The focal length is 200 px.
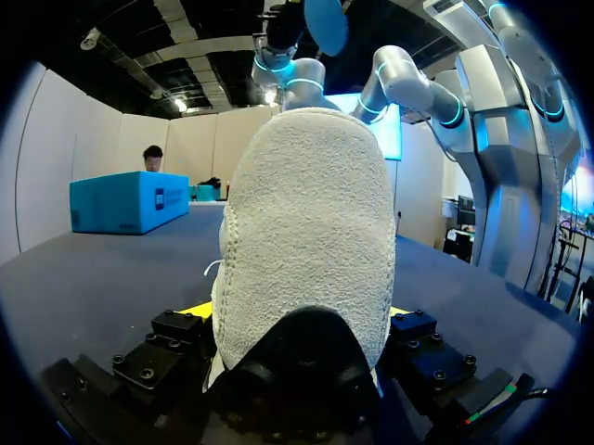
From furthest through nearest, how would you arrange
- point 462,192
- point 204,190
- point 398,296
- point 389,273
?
point 462,192 → point 204,190 → point 398,296 → point 389,273

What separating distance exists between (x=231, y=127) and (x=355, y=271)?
2632mm

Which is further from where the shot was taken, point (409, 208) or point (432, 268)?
point (409, 208)

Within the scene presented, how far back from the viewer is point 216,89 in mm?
3897

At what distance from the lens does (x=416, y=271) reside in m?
0.245

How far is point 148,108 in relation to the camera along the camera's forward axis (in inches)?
134.22

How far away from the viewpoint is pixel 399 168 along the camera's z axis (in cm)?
221.5

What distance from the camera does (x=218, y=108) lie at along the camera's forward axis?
4.488m

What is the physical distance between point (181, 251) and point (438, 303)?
359mm

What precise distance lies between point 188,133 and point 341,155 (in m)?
2.920

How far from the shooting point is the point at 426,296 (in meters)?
0.175

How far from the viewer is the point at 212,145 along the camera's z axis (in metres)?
2.255

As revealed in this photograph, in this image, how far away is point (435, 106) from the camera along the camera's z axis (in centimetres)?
37.0

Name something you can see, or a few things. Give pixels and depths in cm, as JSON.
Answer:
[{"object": "shoe", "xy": [306, 213], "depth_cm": 5.6}]

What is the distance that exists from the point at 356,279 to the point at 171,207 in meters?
0.604

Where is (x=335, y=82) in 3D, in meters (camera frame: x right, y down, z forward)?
(0.982, -3.531, 3.778)

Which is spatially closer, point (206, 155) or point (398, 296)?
point (398, 296)

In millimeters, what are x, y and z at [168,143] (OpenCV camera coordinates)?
(-1844, -1223, 2228)
